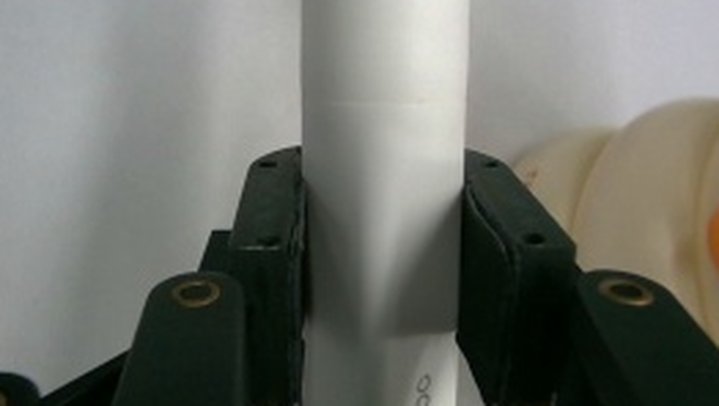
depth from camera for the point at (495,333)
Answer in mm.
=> Around 78 mm.
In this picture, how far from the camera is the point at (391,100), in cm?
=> Around 7.7 cm.
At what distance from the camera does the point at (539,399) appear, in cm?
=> Around 8.0 cm.
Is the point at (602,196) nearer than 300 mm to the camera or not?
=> Yes.
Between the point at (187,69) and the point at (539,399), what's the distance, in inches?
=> Around 4.3 in.
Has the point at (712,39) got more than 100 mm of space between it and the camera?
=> Yes.
